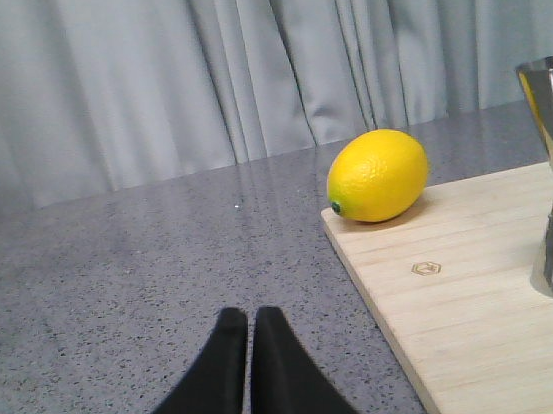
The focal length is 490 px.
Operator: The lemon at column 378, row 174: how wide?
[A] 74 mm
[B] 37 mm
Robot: A
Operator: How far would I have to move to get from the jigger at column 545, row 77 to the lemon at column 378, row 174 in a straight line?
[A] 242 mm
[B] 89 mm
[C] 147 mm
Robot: C
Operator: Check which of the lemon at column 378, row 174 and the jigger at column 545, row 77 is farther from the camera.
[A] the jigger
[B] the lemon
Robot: B
